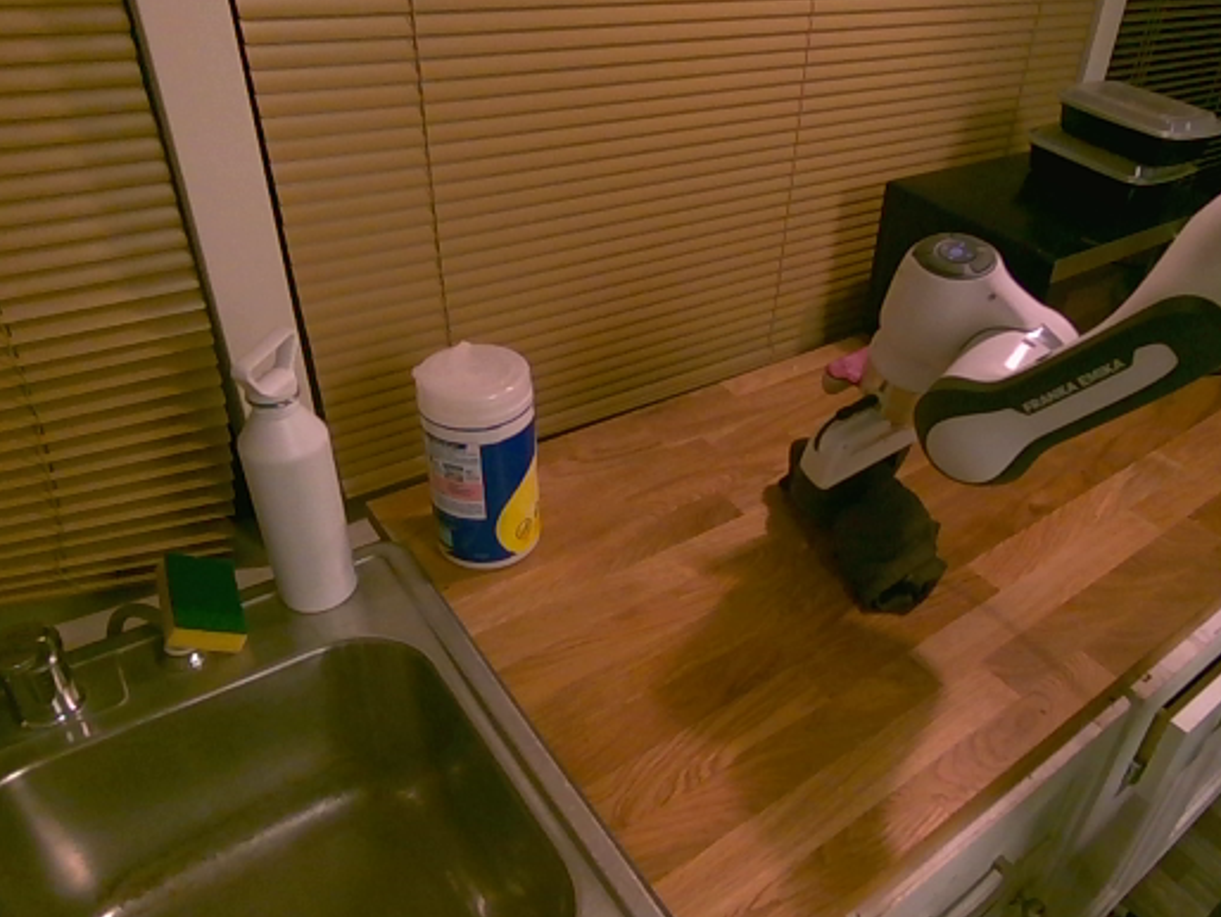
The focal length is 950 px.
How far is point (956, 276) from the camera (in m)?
0.761
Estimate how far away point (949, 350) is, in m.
0.808
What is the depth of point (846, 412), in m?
0.870
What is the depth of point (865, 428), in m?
0.884
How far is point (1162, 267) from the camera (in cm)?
64.2
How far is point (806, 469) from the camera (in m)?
0.911
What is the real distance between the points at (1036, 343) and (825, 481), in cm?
24.3
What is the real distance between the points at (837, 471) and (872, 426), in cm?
5.8
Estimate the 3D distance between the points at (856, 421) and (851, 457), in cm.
4.1
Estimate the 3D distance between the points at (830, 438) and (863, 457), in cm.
6.5
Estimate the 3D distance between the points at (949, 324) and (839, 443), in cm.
15.5
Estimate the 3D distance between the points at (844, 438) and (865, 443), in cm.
4.6
